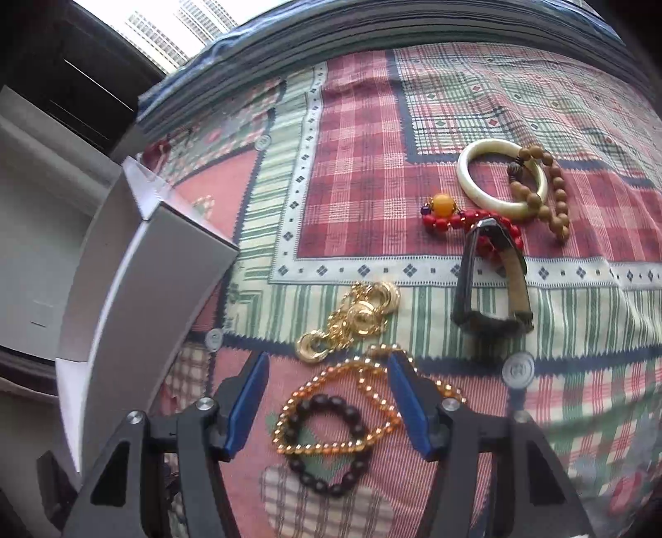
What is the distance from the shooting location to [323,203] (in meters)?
0.215

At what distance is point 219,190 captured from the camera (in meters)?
0.290

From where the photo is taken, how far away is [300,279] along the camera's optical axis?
0.202 m

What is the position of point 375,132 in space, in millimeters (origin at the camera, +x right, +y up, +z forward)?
(49, 154, 218)

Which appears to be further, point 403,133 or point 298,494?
point 403,133

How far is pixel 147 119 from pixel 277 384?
69.9 cm

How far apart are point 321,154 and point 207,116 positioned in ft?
1.196

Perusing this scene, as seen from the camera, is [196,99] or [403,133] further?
[196,99]

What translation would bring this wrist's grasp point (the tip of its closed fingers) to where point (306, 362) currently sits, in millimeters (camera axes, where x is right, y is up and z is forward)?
(-16, -19, 52)

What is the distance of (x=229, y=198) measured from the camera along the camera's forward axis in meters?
0.274

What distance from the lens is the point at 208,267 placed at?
22.1cm

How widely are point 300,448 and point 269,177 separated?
261mm

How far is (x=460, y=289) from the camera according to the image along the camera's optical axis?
0.127 meters

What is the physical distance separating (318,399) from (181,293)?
0.156m

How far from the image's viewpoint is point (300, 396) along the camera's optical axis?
17.2 centimetres

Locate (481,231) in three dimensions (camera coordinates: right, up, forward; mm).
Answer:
(89, 31, 124)

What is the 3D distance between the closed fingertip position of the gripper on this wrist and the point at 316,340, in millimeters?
52

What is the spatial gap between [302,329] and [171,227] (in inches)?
5.20

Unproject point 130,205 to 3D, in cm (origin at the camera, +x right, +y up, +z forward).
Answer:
(-36.1, 14.9, 34.6)

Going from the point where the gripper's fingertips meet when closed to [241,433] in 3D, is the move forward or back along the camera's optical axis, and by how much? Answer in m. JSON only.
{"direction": "back", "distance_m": 0.059}

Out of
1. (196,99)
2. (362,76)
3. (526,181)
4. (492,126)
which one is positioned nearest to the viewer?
(526,181)

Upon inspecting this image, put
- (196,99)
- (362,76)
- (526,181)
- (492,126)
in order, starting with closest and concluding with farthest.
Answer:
(526,181), (492,126), (362,76), (196,99)

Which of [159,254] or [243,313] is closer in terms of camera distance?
[159,254]

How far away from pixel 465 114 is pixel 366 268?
0.634 feet

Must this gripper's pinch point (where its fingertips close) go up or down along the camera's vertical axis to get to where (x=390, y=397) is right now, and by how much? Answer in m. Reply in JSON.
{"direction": "down", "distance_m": 0.036}

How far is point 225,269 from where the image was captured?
237mm

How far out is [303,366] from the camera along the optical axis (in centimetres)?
18.1
